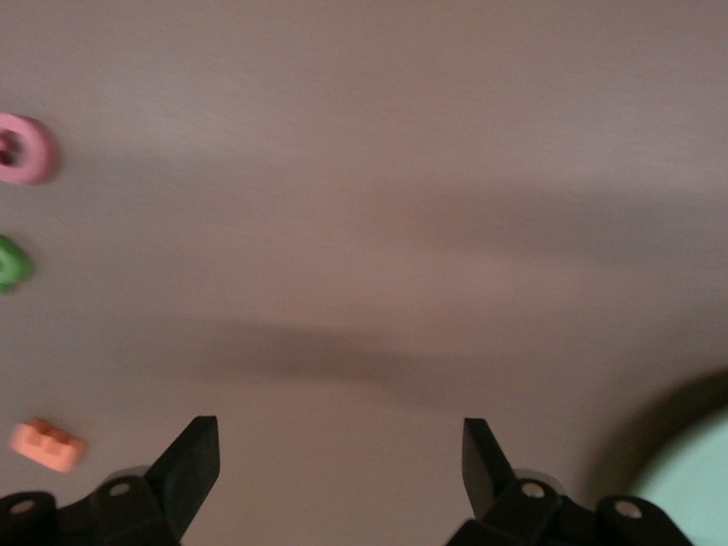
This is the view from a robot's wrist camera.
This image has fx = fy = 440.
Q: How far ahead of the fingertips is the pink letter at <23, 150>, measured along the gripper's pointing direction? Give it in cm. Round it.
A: 6
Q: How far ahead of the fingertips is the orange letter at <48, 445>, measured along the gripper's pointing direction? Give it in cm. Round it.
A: 8
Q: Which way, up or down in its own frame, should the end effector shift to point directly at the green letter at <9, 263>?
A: up
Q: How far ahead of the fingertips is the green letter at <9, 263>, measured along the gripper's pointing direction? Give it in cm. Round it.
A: 7
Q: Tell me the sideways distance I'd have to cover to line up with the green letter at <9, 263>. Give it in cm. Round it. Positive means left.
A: 18
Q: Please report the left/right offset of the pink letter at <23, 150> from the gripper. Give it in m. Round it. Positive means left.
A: 0.16
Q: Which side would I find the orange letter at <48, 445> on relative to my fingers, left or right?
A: left
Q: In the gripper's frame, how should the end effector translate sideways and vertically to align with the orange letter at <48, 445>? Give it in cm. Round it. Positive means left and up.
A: 17, -4
